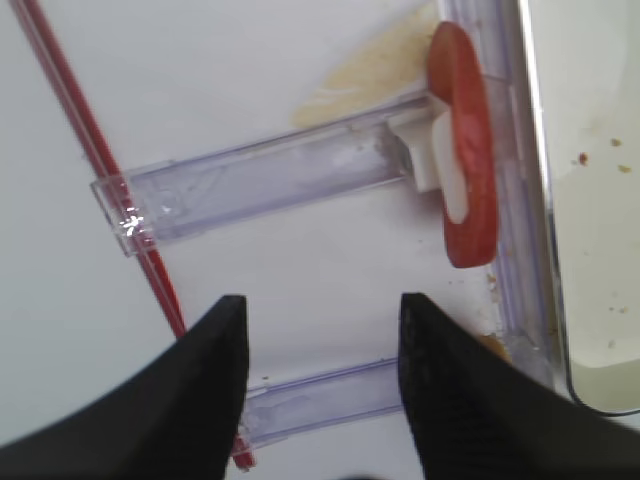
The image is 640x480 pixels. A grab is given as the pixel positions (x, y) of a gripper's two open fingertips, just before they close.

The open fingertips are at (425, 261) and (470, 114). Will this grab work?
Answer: No

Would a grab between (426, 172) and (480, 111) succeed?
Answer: No

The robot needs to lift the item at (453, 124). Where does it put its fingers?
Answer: [[374, 163], [506, 137]]

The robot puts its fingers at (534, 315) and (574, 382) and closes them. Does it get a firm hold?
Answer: No

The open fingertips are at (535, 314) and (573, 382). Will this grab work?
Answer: No

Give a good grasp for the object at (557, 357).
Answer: [[528, 350], [582, 348]]

